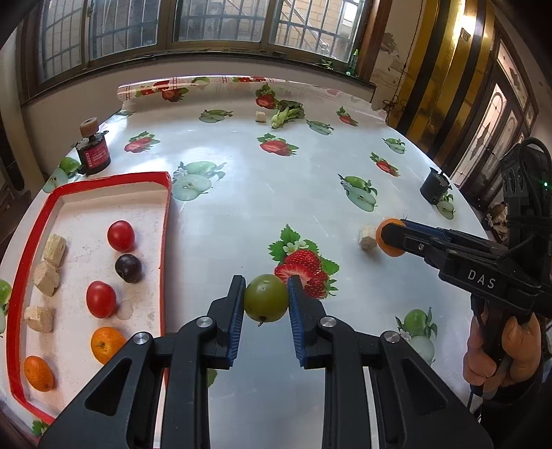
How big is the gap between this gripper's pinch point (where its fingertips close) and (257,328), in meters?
0.072

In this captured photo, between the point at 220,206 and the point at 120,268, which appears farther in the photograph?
the point at 220,206

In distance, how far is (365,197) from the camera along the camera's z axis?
329mm

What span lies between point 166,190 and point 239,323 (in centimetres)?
22.6

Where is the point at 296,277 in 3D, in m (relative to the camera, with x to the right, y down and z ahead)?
(0.018, 0.029, 0.119)

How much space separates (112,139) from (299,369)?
1.699 feet

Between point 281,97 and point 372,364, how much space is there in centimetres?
65.0

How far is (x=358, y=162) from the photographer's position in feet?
1.345

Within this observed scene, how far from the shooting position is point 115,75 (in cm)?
83.7

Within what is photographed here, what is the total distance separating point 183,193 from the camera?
269 mm

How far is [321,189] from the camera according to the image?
1.047 feet

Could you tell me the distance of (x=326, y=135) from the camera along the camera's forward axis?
1.555ft

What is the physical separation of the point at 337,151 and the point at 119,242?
42.9 centimetres

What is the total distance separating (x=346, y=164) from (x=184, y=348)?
0.416 metres

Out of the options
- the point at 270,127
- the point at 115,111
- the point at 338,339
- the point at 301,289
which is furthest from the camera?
the point at 115,111

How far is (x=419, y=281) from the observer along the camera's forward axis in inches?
9.17

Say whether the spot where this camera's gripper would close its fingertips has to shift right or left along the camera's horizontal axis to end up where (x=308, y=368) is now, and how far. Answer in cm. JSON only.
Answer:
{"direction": "right", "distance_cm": 1.7}

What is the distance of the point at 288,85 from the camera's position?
519 mm

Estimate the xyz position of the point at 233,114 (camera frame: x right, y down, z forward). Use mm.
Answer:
(-80, -279, 475)

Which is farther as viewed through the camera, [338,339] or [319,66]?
[319,66]

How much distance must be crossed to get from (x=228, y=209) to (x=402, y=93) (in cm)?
163.2

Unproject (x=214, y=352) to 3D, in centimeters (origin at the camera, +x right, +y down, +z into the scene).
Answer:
(-1.9, 4.7, 6.8)

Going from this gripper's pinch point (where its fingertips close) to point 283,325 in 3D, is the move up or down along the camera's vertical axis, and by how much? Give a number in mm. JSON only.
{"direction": "down", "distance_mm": 55}

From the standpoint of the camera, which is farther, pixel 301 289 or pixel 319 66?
pixel 319 66

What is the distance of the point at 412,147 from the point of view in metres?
0.516

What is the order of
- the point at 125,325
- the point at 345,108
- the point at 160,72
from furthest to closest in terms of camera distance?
1. the point at 160,72
2. the point at 345,108
3. the point at 125,325

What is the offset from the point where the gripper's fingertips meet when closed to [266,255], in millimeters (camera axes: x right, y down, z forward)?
(2, -4, 97)
